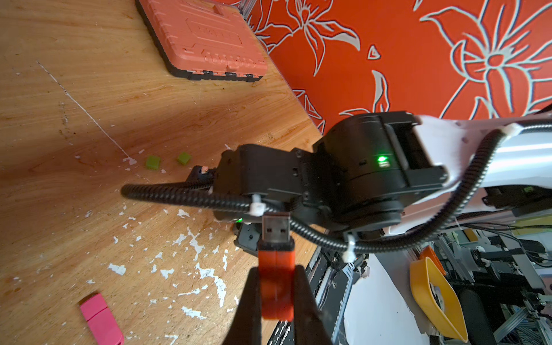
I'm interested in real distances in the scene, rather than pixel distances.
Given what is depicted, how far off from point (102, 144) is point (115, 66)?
0.149 meters

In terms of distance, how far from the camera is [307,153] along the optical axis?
7.18 inches

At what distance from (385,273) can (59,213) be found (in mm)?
752

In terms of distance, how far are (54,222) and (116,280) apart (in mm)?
93

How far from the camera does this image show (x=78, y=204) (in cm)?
23.9

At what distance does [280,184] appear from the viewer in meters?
0.150

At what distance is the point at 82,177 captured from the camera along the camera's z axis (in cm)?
25.1

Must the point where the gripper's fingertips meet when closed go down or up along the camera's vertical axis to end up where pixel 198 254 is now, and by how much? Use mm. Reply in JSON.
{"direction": "down", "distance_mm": 77}

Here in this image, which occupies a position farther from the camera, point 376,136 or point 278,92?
point 278,92

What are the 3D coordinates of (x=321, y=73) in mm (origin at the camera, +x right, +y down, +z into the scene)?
(156, -319, 706)

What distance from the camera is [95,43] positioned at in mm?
332

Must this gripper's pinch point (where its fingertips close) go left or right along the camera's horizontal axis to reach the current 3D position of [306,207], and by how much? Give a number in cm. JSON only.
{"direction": "right", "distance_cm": 2.2}

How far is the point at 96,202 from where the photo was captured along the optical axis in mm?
250

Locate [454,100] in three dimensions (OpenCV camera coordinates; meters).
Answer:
(0.500, -0.179, 0.552)

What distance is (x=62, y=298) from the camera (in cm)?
20.3

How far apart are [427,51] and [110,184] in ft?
2.546

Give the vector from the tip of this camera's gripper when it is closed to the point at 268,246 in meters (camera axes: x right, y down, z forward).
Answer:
(-0.005, -0.018, -0.011)

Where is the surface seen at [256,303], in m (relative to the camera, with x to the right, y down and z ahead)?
(-0.008, 0.045, 0.068)

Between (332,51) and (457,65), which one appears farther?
(332,51)

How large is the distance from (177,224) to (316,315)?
0.292 metres

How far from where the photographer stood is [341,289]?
461 mm

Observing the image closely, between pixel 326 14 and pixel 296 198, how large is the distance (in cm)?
69.7

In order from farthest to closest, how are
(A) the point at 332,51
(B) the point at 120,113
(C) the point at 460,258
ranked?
(C) the point at 460,258
(A) the point at 332,51
(B) the point at 120,113

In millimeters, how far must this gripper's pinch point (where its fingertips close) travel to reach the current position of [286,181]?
71

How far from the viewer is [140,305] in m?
0.237

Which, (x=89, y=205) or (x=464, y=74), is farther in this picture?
(x=464, y=74)

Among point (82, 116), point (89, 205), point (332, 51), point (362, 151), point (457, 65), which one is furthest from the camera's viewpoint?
point (332, 51)
